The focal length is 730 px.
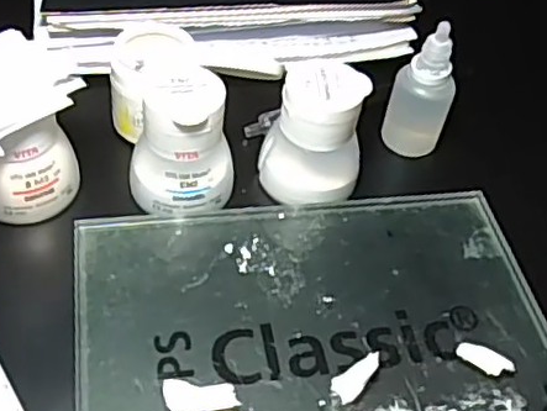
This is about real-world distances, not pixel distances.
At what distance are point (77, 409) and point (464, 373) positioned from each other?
0.508 ft

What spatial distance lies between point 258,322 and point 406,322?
0.214ft

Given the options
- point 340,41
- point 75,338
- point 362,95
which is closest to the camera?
point 75,338

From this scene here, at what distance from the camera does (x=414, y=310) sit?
32.9cm

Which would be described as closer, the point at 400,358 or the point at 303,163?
the point at 400,358

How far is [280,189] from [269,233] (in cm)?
3.2

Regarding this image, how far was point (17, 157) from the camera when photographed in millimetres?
317

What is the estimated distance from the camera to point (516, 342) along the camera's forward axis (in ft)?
1.054

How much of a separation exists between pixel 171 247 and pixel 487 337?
0.471 ft

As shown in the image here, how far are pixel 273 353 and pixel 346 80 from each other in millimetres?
127

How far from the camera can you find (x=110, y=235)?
1.101 ft

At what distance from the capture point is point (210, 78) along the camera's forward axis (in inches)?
12.97

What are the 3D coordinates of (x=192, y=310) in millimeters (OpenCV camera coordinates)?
(-35, 45, 316)

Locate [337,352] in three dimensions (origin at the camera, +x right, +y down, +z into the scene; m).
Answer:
(0.027, 0.061, 0.311)

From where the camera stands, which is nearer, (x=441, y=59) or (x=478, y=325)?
(x=478, y=325)

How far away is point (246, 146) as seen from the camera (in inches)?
15.55

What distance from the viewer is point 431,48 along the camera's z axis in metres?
0.359

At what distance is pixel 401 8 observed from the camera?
42.0cm

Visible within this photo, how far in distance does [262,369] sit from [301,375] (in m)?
0.016

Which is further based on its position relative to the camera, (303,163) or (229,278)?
(303,163)

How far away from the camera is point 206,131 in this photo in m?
0.319

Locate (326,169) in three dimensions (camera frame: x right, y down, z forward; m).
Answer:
(0.026, -0.018, 0.362)

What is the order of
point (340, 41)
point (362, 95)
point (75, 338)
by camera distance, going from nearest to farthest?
point (75, 338) < point (362, 95) < point (340, 41)
